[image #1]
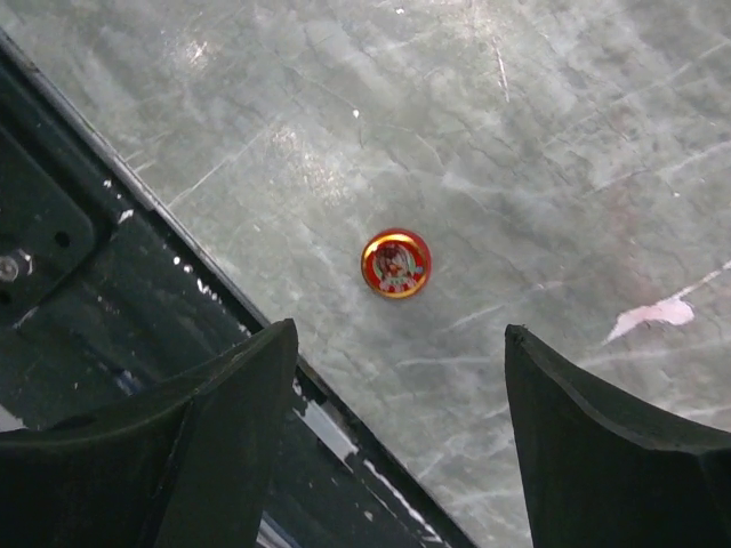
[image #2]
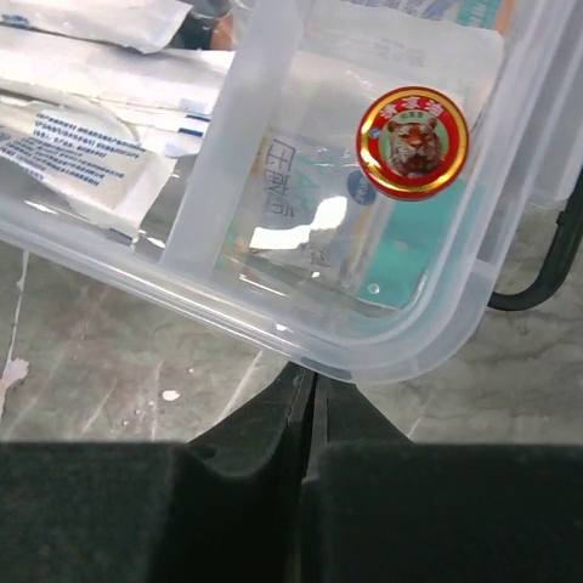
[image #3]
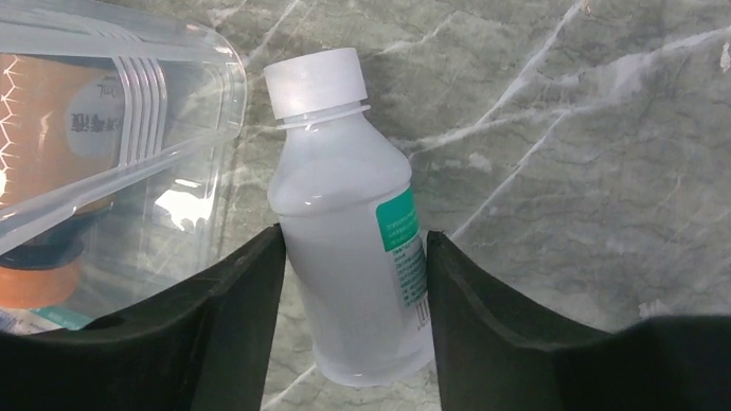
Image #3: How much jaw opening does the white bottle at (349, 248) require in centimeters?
about 4 cm
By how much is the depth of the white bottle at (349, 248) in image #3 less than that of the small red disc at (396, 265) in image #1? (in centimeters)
6 cm
